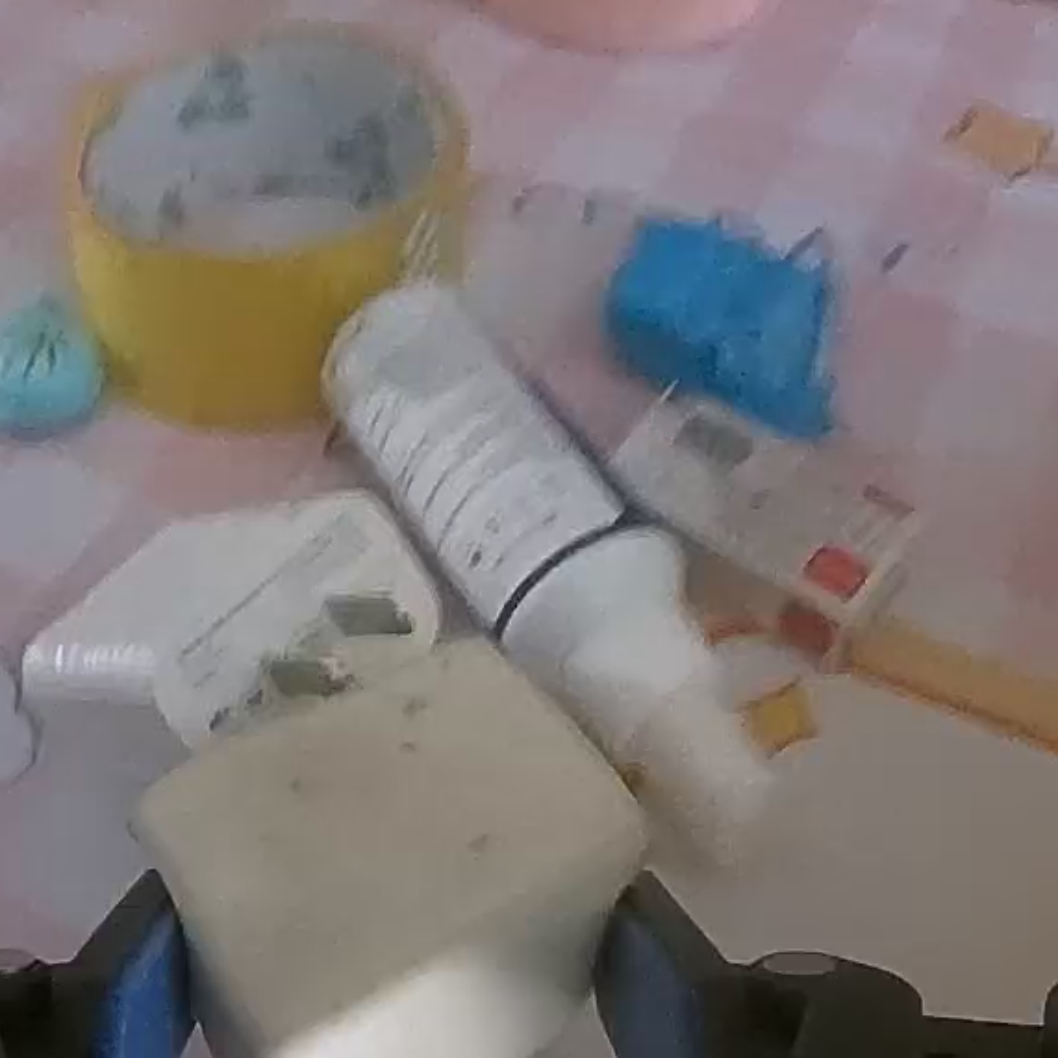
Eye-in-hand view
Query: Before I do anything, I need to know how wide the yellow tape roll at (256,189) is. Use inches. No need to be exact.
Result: About 3 inches
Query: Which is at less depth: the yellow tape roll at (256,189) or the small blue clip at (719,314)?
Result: The small blue clip
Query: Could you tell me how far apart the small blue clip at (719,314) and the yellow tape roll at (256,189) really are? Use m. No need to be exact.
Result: About 0.12 metres
